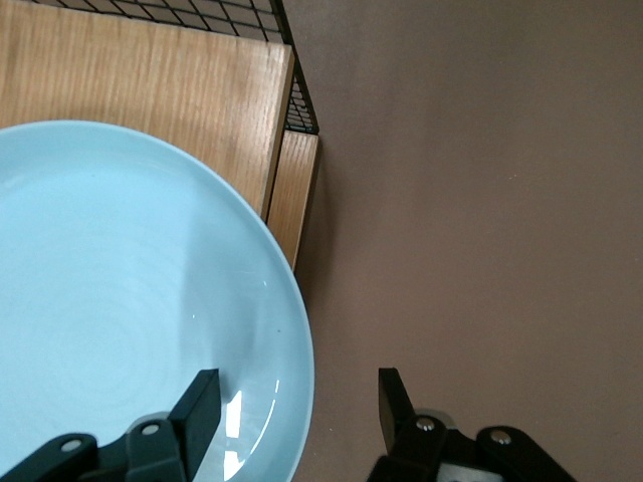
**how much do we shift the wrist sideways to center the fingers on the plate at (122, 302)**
Left by 72 mm

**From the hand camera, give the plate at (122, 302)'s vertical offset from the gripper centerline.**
Up by 36 mm

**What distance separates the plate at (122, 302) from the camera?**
158 mm

